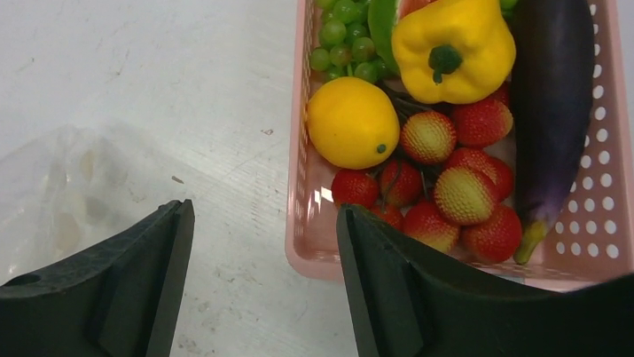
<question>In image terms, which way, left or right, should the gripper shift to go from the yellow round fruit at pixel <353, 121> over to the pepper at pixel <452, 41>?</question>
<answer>right</answer>
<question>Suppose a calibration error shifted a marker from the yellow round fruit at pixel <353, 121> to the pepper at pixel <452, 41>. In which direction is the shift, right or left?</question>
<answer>right</answer>
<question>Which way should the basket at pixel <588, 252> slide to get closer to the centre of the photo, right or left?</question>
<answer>left</answer>
